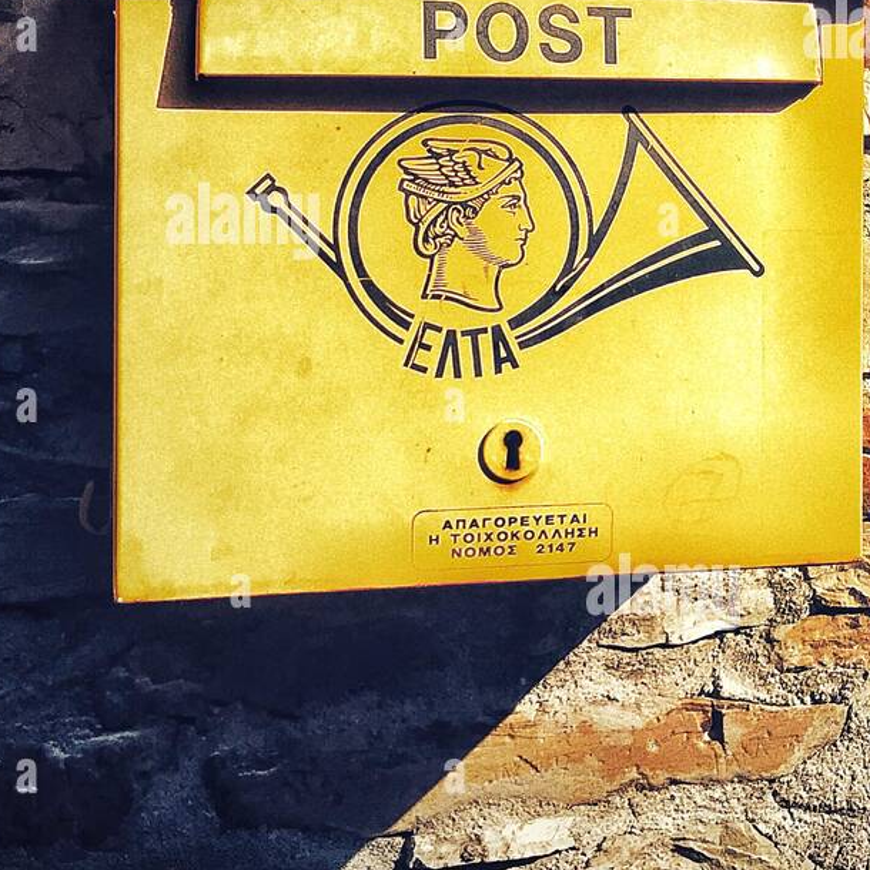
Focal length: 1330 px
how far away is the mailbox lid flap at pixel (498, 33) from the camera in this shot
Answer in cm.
62.3 cm.
